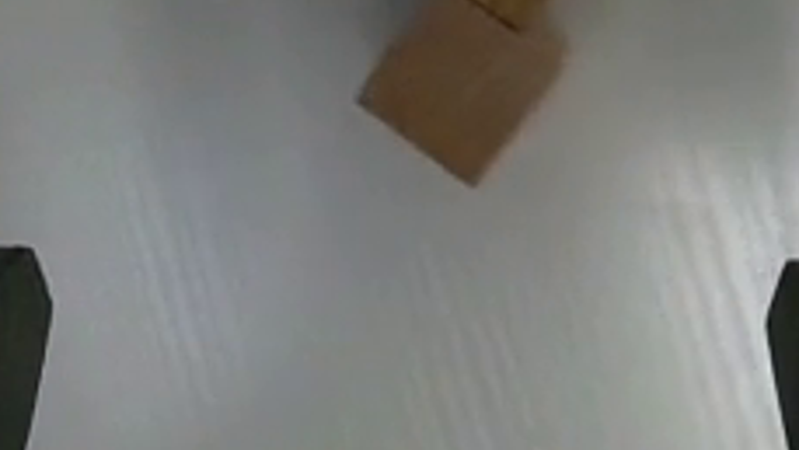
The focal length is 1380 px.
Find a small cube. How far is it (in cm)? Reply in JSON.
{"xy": [462, 88], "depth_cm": 26.8}
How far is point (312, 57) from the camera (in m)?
0.300
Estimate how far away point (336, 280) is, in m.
0.308
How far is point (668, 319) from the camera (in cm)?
29.9
